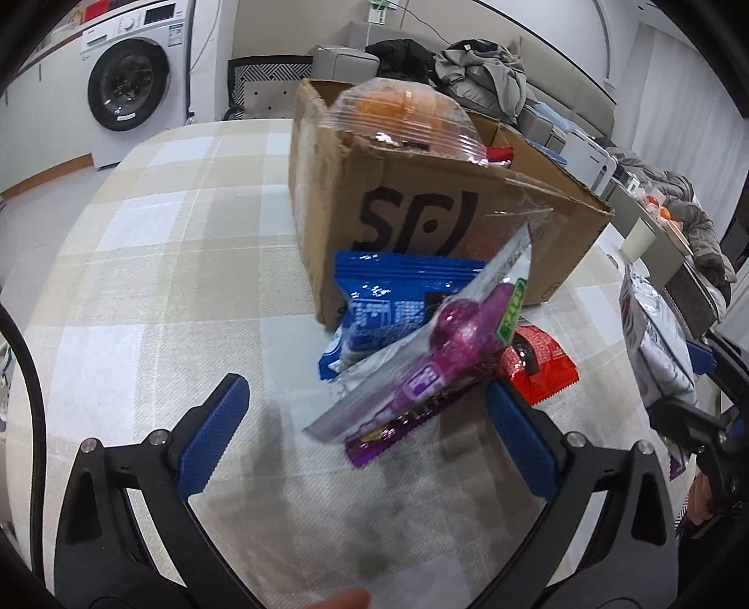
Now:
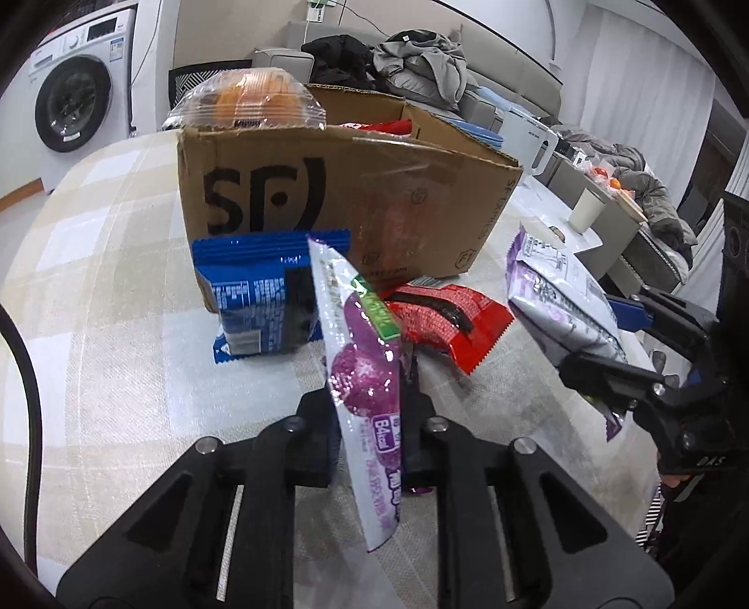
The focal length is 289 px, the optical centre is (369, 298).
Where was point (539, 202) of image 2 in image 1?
hidden
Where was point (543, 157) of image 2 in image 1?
[601, 182]
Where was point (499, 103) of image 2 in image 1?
[558, 121]
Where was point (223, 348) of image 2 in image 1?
[332, 365]
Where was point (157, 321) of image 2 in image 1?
[251, 324]
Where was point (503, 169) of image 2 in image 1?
[601, 214]
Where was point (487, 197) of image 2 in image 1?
[583, 239]
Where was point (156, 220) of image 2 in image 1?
[241, 214]
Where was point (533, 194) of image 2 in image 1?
hidden
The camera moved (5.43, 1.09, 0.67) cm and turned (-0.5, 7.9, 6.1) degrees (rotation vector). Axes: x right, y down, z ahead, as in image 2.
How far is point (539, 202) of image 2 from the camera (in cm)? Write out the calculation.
Match in image 1: hidden, so can't triangulate
Depth ≈ 98.6 cm
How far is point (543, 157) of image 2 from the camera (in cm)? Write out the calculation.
Match in image 1: (601, 182)
Lens distortion: too large to triangulate
Depth ≈ 99.0 cm
